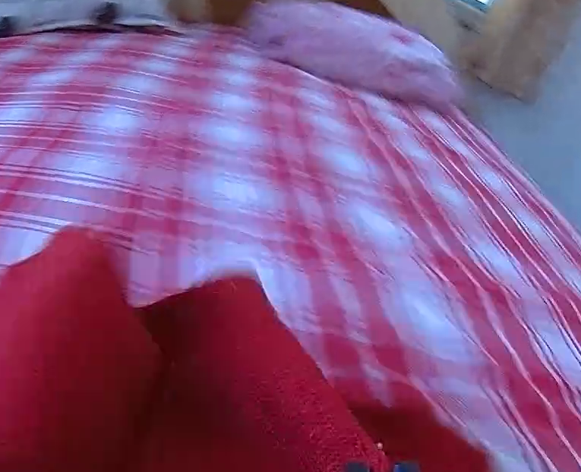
Prompt: Tell me the distance from the viewpoint to the spot at pixel (x=467, y=300). [cm] Tell me briefly.
Response: Approximately 43.0cm.

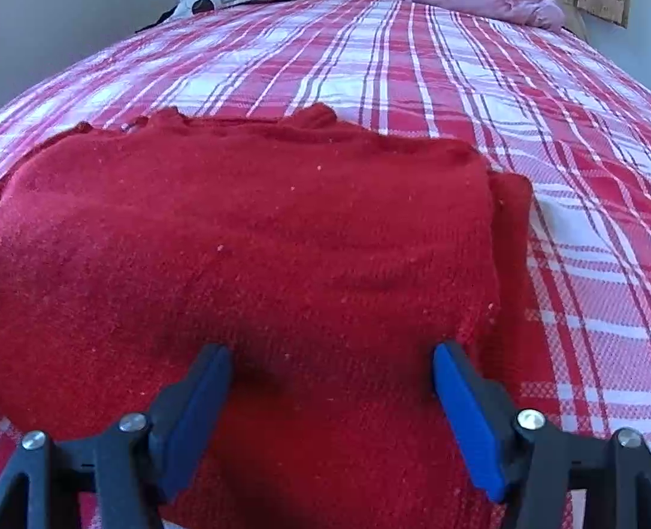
Prompt: Tell me the distance from the viewpoint to the spot at pixel (x=329, y=502). [cm] Tell me briefly.
Response: Approximately 8.7cm.

